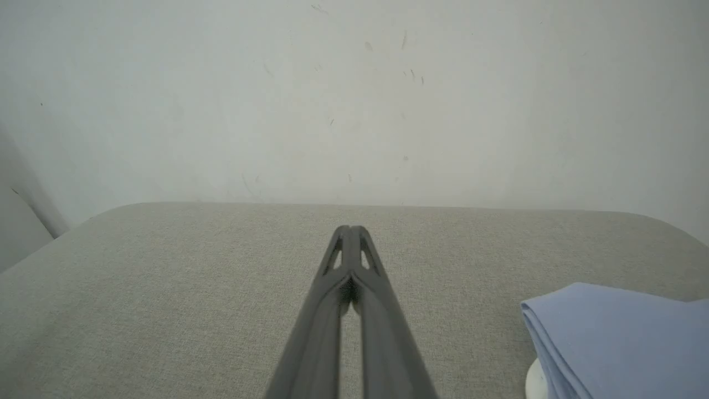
is the camera less than 0.095 m away from point (210, 372)
(Y/N) Answer: N
Is the distance from the camera to point (229, 68) greater than the distance to point (200, 199)? (Y/N) Answer: N
If I'm looking through this camera, how far away is point (233, 308)? Answer: approx. 0.282 m
Let me know the depth of point (515, 91). Answer: approx. 0.507 m
depth from camera for point (65, 90) Answer: approx. 0.636 m
Where along the depth axis is point (183, 206), counting from the camera? Answer: approx. 0.495 m
Point (229, 68) is how far from point (65, 90)? Answer: approx. 0.456 m
